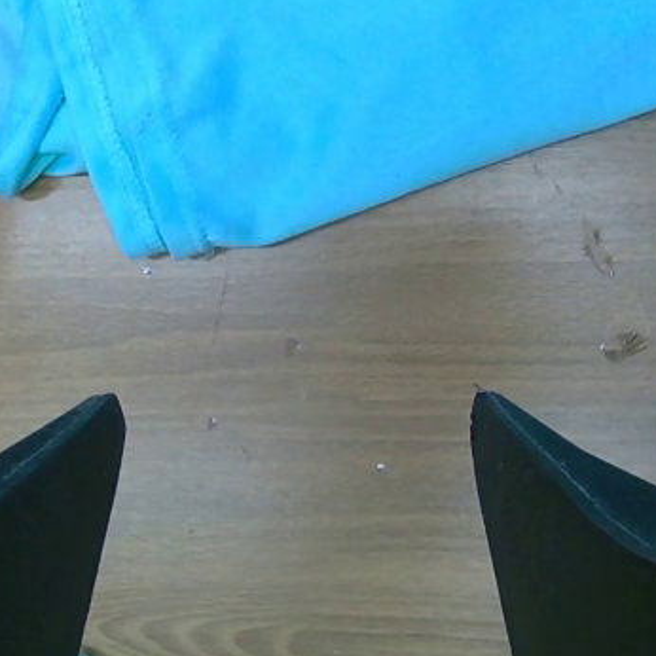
Operator: how far left or right do the fingers have to go to be in line with the teal cloth @ (357, 25)
Report lengths in meters.
Robot: right 0.019
Operator: What is the forward (approach-axis) distance from the jaw tips to the teal cloth @ (357, 25)? Report lengths in meters.
Robot: 0.165
